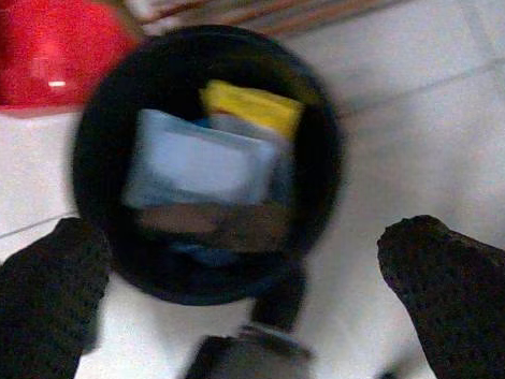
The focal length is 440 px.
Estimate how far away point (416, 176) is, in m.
0.60
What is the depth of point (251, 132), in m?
0.50
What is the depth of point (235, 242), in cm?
50.5
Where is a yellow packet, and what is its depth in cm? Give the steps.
Location: (264, 108)
Endpoints: (245, 119), (255, 89)
Apparent size = √((255 - 245)² + (119 - 89)²) = 32 px
True size ≈ 3.7 cm
Depth = focal length · true size / apparent size = 440 · 3.7 / 32 = 50.9 cm
